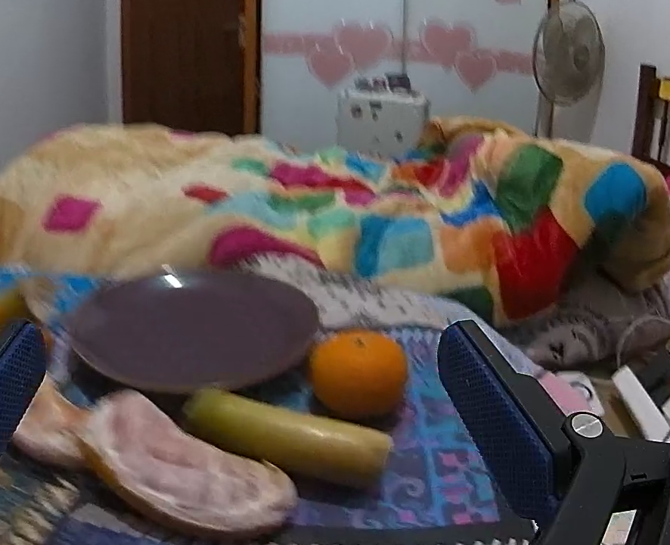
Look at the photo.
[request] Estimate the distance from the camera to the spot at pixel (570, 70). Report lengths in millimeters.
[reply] 1546 millimetres
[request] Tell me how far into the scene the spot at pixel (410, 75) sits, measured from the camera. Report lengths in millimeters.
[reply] 2034 millimetres
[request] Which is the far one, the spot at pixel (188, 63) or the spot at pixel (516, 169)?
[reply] the spot at pixel (188, 63)
